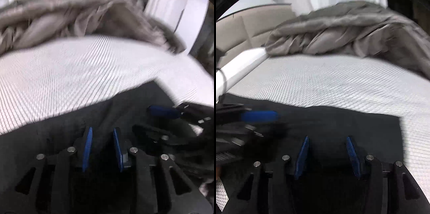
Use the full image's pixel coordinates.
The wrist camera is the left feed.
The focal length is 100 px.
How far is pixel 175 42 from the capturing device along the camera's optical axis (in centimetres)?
53.0

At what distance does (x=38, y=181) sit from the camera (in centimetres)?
4.1

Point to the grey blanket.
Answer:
(41, 23)

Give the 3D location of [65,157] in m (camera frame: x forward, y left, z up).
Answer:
(0.068, 0.031, -0.038)

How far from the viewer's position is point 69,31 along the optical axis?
0.374m

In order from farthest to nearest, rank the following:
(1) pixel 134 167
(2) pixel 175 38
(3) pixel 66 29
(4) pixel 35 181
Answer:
(2) pixel 175 38 → (3) pixel 66 29 → (1) pixel 134 167 → (4) pixel 35 181

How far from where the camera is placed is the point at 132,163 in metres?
0.069

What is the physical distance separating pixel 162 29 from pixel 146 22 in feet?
0.921

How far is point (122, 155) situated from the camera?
0.241ft

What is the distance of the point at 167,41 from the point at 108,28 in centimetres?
46.9

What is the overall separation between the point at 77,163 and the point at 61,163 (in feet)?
0.041

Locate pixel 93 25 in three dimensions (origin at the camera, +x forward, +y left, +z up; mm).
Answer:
(389, 62, 401)

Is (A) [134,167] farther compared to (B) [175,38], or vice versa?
(B) [175,38]

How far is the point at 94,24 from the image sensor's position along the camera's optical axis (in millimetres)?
385

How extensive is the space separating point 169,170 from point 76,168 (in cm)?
6.8

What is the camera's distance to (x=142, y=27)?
0.402 metres

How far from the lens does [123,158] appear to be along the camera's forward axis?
0.072 meters

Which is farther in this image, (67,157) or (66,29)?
(66,29)
